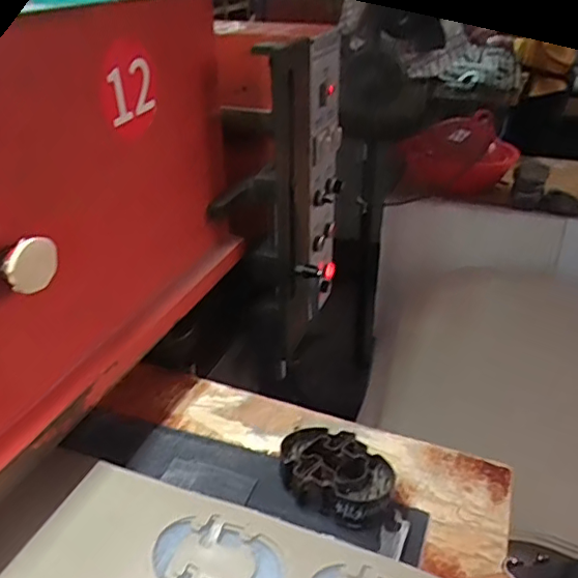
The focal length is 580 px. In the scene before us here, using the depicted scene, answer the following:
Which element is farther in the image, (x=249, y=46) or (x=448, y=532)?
(x=249, y=46)

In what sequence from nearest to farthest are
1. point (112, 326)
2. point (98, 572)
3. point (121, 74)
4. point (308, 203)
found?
point (98, 572)
point (121, 74)
point (112, 326)
point (308, 203)

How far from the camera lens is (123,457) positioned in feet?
2.17

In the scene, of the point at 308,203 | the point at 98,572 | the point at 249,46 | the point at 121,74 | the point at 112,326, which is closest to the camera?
the point at 98,572

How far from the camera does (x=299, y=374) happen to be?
2140 millimetres

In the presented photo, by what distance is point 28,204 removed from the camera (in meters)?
0.55

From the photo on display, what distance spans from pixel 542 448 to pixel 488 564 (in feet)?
3.99

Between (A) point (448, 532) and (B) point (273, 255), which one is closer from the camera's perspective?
(A) point (448, 532)

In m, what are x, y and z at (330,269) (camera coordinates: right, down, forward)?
(0.084, -0.038, 1.157)

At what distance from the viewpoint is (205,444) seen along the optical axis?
0.70m

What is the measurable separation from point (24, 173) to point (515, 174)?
7.577ft

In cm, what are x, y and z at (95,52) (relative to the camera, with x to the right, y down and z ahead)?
(-19.0, -23.3, 57.0)

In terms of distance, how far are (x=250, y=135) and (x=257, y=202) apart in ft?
0.47

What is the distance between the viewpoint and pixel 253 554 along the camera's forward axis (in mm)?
531

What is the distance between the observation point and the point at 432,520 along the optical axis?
0.62 metres

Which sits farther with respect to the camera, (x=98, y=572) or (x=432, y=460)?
(x=432, y=460)

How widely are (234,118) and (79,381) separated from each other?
21.30 inches

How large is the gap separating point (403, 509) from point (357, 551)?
4.39 inches

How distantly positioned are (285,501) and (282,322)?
0.43 metres

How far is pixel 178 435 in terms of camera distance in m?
0.71

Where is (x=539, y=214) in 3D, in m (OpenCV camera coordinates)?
(0.968, -0.287, 2.246)

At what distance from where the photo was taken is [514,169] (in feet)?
8.23

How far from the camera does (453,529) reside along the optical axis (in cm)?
61.4
